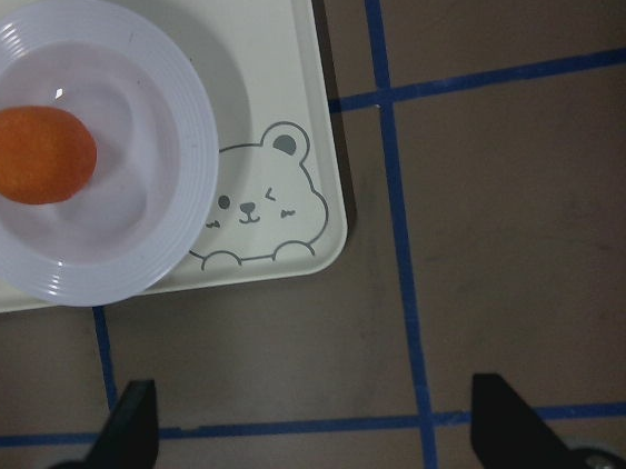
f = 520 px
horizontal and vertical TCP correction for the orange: 16 cm to the left / 7 cm up.
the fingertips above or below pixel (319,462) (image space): Above.
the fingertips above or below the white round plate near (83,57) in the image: Below.
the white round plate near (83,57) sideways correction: 15 cm to the left.
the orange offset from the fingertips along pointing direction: 18 cm.
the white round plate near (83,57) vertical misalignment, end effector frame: 14 cm up.
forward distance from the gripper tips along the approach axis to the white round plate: 23 cm.
